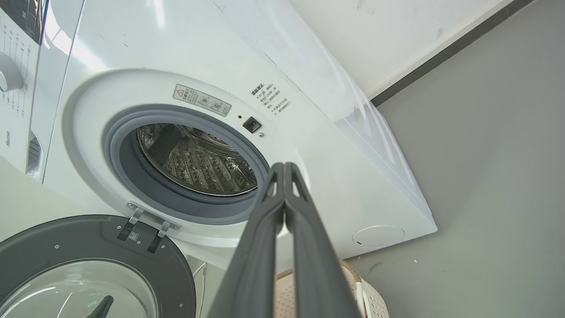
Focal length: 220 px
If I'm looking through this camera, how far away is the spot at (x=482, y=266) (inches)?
15.9 in
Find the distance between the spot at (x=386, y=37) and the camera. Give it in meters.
0.754 m
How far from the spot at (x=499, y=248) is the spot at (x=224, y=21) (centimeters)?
60.8 cm
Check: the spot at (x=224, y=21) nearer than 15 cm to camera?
No
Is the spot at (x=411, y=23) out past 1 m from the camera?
No
